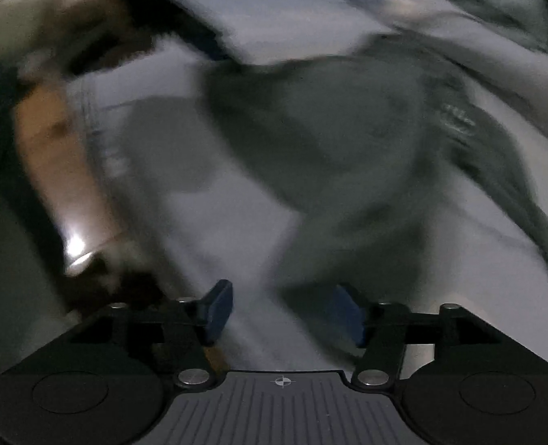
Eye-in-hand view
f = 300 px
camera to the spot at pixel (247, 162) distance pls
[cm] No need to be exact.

approx. 29 cm

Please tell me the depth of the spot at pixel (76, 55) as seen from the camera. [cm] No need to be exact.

approx. 20 cm

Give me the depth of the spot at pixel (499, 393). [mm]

approx. 42 mm

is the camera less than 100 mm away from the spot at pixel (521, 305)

no

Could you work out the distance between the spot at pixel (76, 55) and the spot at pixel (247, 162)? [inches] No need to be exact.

approx. 8 in

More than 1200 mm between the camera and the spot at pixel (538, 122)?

no

